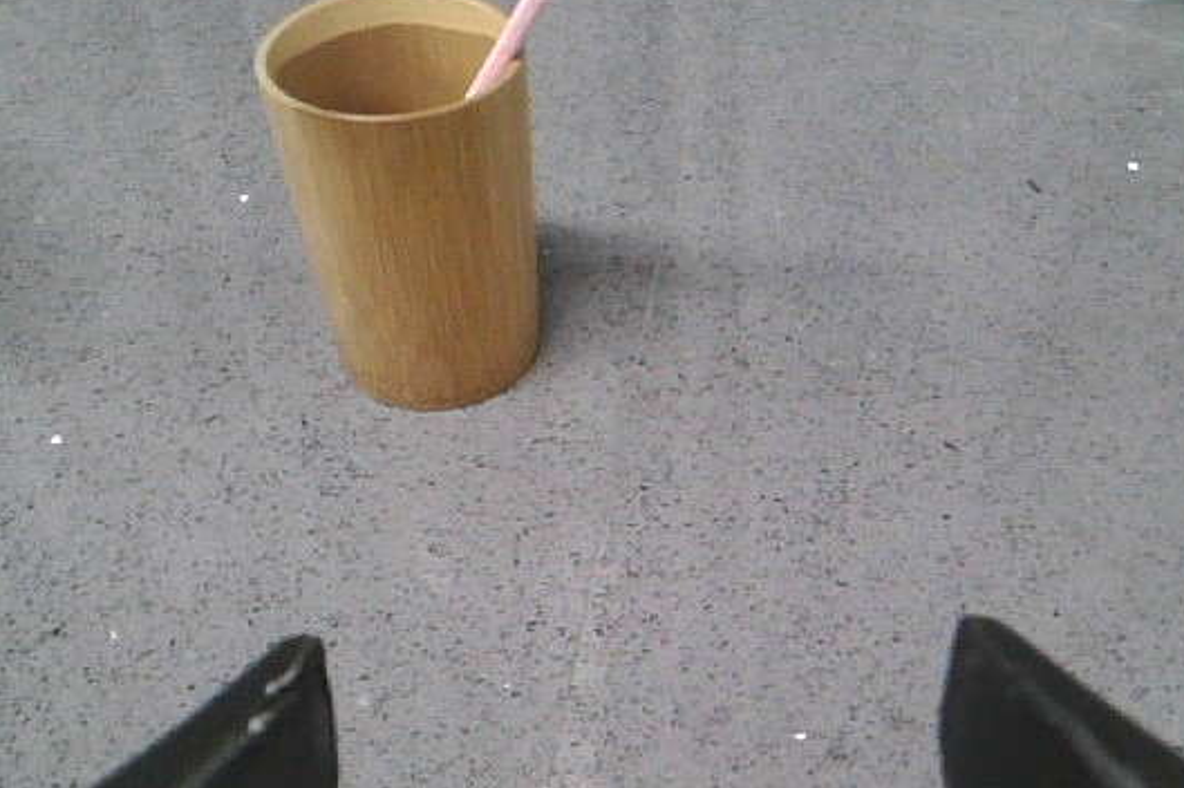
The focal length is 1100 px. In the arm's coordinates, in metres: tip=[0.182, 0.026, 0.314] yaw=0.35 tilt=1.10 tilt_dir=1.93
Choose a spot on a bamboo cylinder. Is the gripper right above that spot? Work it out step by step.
Bamboo cylinder: pixel (410, 177)
Going straight down, the gripper lands: below the image
Gap right in the image ~ -0.073 m
Gap up in the image ~ 0.222 m
Image right, in the arm's axes = (cos(yaw), sin(yaw)) = (cos(0.35), sin(0.35)) = (0.939, 0.343)
Image up, in the arm's axes = (-sin(yaw), cos(yaw)) = (-0.343, 0.939)
Move = gap right * image right + gap up * image up = -0.073 * (0.939, 0.343) + 0.222 * (-0.343, 0.939) = (-0.145, 0.183) m
Target = tip + move = (0.182, 0.026) + (-0.145, 0.183) = (0.037, 0.209) m
Distance to move = sqrt((-0.145)**2 + 0.183**2) = 0.233 m
Lined up (within 0.02 m)? 0.233 >= 0.02, so no
